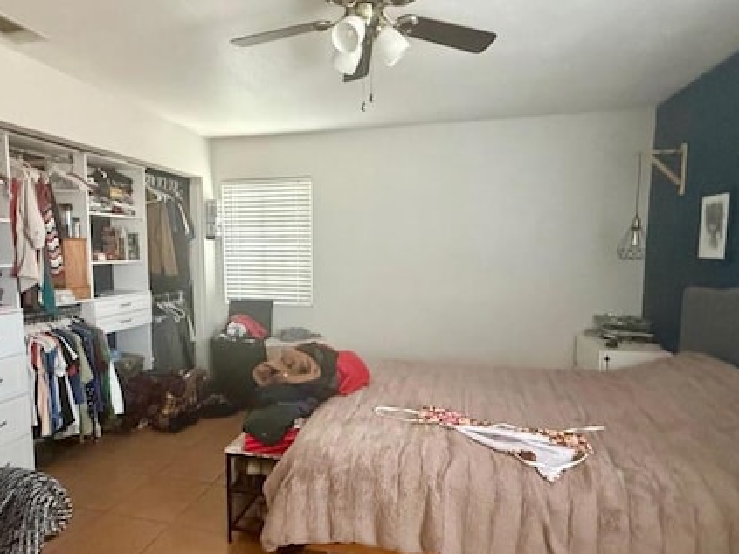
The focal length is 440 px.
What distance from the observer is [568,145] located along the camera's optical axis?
3672 mm

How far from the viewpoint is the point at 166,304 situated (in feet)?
12.7

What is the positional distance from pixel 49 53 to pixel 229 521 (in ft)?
8.53

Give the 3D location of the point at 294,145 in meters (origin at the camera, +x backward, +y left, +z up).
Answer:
(-4.13, 0.72, 1.21)

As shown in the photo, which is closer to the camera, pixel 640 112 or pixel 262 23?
pixel 262 23

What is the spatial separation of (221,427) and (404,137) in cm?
286

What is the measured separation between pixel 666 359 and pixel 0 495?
10.1 feet

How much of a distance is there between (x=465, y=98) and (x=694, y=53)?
127 centimetres

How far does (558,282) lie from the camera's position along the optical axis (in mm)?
3746

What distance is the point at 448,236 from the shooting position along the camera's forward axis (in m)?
3.88

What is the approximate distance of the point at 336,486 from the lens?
1630mm

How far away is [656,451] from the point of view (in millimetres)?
1727

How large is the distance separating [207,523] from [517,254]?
9.83 ft

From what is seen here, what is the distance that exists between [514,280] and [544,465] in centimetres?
235

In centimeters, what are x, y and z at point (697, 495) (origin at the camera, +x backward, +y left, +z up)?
(-148, -105, -71)

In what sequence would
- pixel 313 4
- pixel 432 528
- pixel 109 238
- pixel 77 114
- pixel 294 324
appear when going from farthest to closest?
pixel 294 324 > pixel 109 238 > pixel 77 114 > pixel 313 4 > pixel 432 528

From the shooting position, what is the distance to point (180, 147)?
148 inches

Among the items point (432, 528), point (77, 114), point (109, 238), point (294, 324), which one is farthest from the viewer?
point (294, 324)

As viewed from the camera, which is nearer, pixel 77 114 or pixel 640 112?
pixel 77 114

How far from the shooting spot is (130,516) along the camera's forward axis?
220cm

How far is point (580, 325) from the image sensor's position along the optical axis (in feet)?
12.3

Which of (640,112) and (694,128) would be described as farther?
(640,112)

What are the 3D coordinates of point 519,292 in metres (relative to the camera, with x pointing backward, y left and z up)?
(-3.81, -1.24, -0.14)
